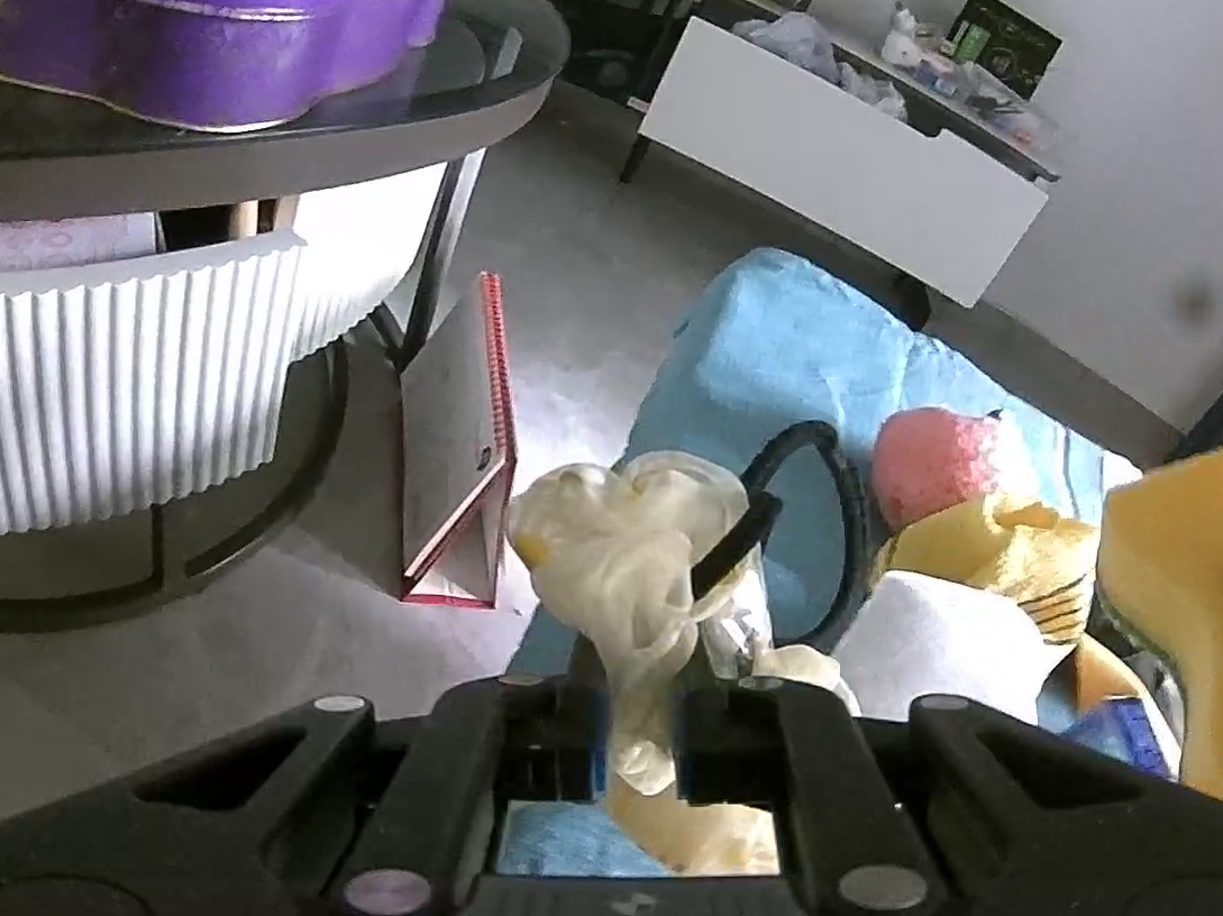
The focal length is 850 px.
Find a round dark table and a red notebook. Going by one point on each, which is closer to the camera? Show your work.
Round dark table: pixel (195, 146), depth ≈ 25.8 cm
Red notebook: pixel (463, 458), depth ≈ 63.4 cm
Compare the depths: 25.8 < 63.4
Closer: round dark table
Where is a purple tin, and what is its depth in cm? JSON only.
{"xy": [172, 21], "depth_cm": 22.4}
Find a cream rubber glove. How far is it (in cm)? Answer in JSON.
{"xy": [633, 573], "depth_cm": 13.2}
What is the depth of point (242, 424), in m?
0.387
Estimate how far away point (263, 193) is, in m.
0.300
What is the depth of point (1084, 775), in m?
0.074
